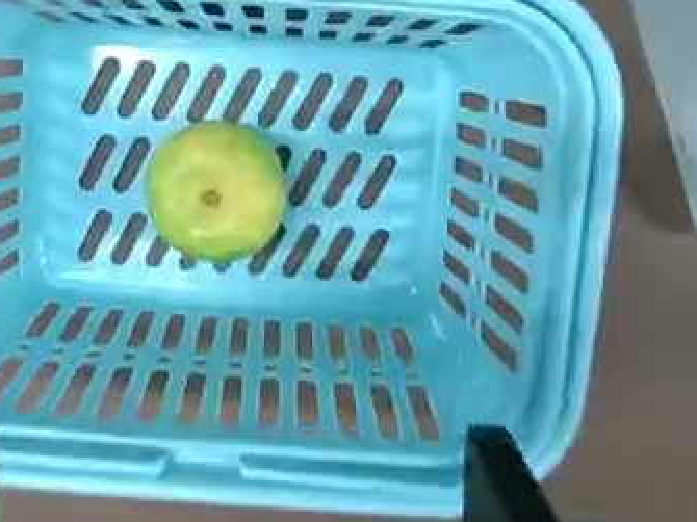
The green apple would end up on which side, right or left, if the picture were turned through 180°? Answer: right
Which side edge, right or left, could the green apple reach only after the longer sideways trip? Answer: right
